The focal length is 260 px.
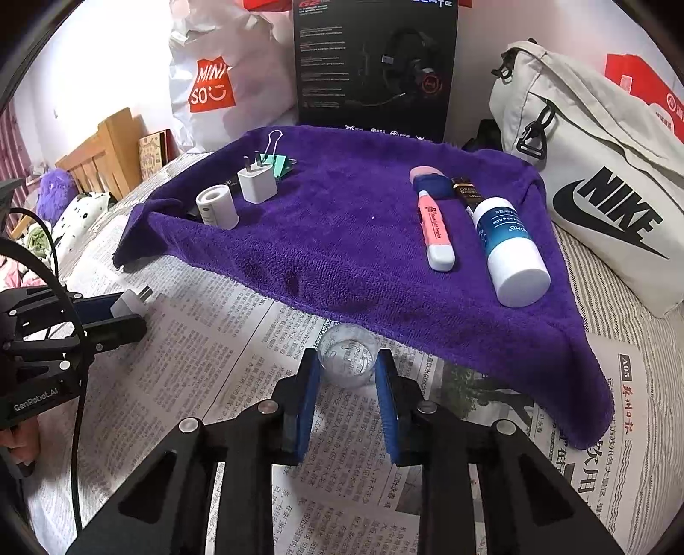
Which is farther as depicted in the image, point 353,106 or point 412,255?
point 353,106

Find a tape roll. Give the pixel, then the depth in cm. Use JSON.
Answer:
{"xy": [217, 207], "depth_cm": 17.4}

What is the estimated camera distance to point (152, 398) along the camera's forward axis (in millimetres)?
107

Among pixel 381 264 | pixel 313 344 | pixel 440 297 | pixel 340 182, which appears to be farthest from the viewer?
pixel 340 182

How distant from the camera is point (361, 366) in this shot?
0.411ft

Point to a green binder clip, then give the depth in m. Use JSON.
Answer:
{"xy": [280, 165], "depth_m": 0.238}

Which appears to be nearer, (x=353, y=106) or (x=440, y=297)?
(x=440, y=297)

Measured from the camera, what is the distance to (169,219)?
0.15 metres

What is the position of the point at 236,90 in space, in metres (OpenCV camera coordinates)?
(-0.145, -0.261, 0.246)

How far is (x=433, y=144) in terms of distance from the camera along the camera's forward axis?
231 millimetres

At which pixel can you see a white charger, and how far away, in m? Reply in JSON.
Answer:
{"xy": [256, 183], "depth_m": 0.201}

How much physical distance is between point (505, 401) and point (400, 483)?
6.7 cm

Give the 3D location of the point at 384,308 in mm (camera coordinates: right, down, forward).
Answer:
(17, 8, 118)

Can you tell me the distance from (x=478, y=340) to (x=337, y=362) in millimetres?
68

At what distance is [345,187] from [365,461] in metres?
0.21

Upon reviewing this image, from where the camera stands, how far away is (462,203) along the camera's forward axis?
0.698 ft

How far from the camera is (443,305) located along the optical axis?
4.13 inches

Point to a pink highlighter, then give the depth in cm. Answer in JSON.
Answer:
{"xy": [436, 230], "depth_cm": 16.8}

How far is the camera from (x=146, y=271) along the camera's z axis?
172 mm

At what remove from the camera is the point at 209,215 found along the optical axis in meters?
0.18

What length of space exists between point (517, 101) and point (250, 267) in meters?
0.29

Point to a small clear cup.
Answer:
(347, 354)

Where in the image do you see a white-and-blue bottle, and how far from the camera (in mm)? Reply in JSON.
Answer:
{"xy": [511, 252], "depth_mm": 128}
